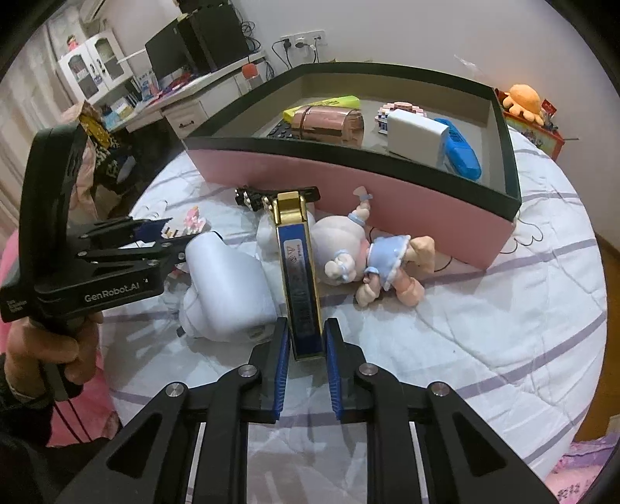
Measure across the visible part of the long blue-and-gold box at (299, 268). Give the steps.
True size ≈ 8.0 cm
Endpoints: (288, 191), (312, 357)
Size in pixels = sqrt((312 - 288)^2 + (357 - 191)^2) = 168 px
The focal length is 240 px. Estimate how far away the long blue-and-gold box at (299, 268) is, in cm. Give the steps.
Distance = focal length * true size / size in pixels = 240 * 8.0 / 168 = 11.4 cm
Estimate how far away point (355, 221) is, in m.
0.131
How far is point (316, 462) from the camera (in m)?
0.092
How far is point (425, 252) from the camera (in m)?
0.109
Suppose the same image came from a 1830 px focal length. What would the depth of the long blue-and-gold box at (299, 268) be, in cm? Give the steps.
Distance = focal length * true size / size in pixels = 1830 * 8.0 / 168 = 87.1 cm
